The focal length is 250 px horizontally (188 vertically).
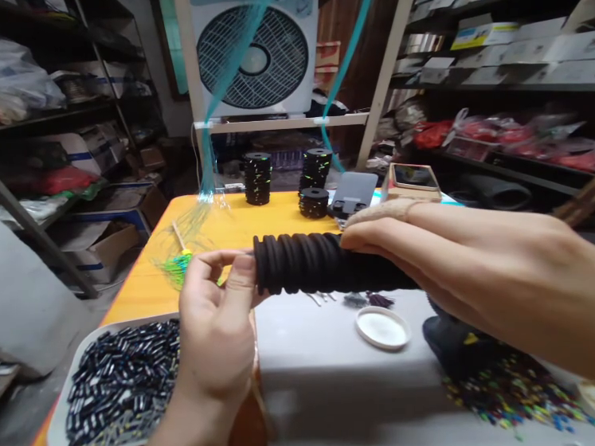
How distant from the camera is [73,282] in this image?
2.961 feet

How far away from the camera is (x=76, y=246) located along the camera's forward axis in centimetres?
87.9

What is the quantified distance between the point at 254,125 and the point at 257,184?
206 millimetres

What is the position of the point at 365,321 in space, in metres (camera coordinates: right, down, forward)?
(0.070, 0.144, 0.321)

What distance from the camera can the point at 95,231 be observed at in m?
0.98

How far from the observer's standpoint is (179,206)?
56.0cm

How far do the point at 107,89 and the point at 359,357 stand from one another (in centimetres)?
187.0

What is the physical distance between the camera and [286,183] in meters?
0.88

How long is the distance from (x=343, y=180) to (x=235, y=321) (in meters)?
0.45

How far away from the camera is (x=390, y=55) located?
563mm

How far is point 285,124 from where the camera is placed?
0.62 m

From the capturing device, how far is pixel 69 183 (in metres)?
0.81

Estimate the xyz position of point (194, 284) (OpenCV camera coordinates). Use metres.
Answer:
(-0.074, 0.060, 0.179)

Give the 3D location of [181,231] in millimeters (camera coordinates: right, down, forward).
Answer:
(-232, 25, 481)

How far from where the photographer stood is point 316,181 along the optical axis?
0.60 metres

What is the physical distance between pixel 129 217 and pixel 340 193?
3.378 ft

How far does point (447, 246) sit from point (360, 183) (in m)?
0.43
